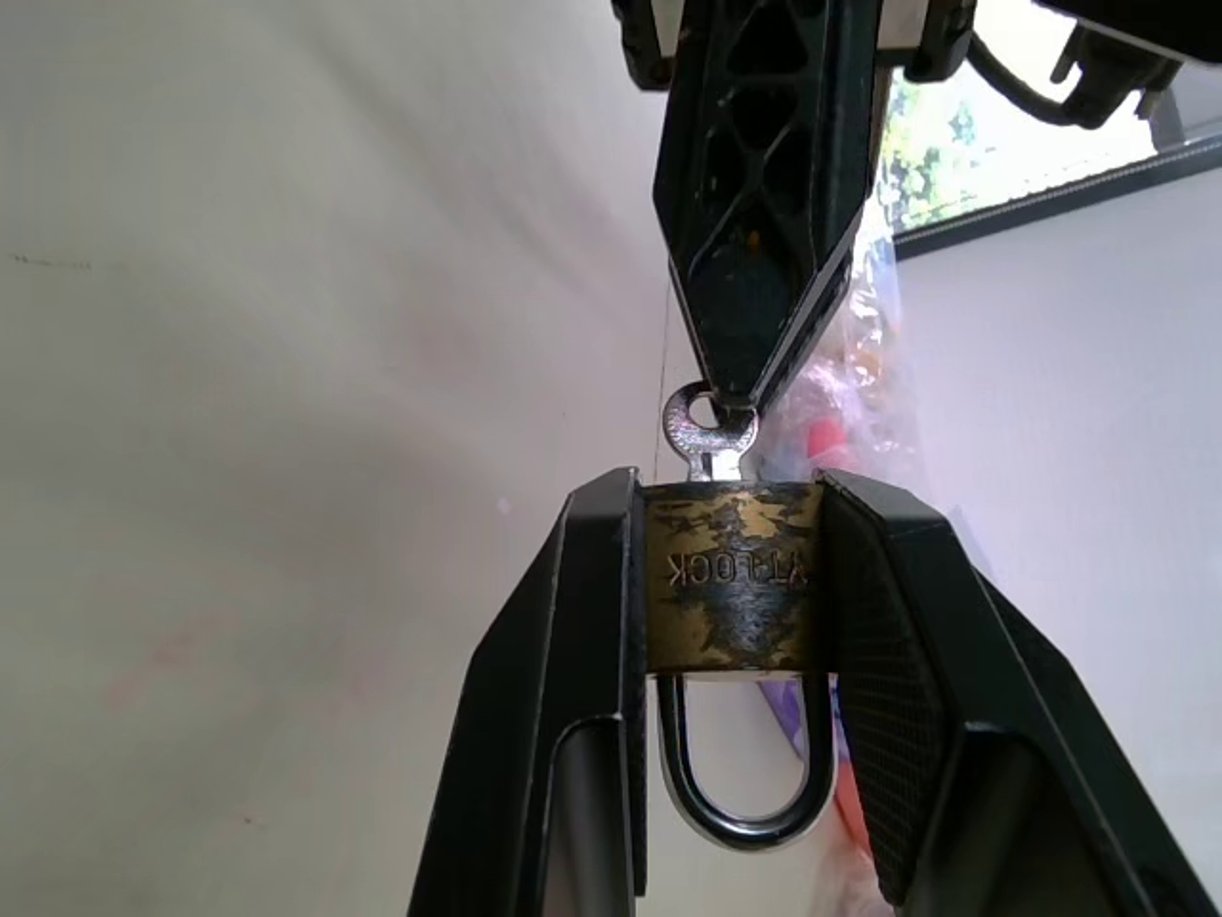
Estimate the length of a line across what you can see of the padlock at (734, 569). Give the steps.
Real span ≈ 2.3 cm
Endpoints: (734, 482), (734, 671)
Span in pixels = 671 − 482 = 189 px
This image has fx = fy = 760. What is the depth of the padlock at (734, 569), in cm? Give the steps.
Depth = focal length × real span ÷ span in pixels = 760 × 2.3 ÷ 189 = 9.2 cm
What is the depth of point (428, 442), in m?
0.212
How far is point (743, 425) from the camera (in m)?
0.105
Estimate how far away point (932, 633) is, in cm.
6.2
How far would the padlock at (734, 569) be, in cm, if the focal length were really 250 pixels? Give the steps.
Depth = focal length × real span ÷ span in pixels = 250 × 2.3 ÷ 189 = 3.0 cm
